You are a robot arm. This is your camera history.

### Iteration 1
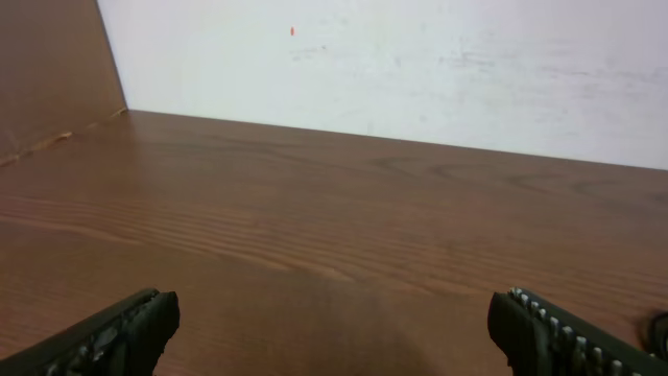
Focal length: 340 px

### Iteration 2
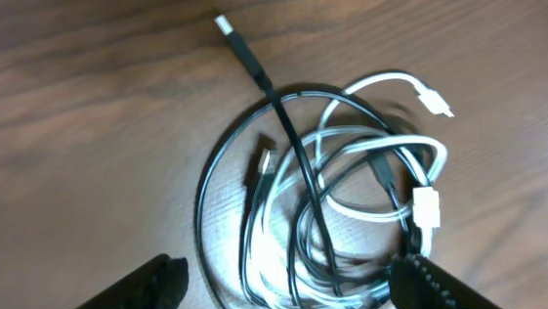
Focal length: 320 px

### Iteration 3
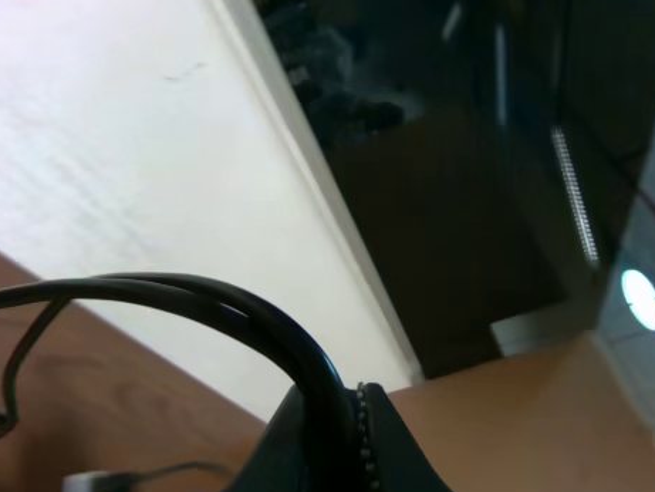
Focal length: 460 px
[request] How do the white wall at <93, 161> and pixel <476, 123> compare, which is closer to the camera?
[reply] white wall at <93, 161>
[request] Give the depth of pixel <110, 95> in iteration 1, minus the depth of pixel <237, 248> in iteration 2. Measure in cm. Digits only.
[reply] 42.9
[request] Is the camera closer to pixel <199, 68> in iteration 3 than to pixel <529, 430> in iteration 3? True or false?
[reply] true
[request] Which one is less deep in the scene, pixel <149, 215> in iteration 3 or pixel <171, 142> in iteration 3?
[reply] pixel <171, 142> in iteration 3
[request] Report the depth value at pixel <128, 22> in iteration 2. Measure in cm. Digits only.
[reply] 16.7
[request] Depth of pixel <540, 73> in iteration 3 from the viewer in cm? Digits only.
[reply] 67.1
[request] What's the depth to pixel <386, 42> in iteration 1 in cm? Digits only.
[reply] 52.9
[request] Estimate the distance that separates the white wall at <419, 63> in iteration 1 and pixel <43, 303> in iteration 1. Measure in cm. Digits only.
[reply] 54.3
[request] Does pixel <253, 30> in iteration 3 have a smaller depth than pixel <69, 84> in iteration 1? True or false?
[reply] true
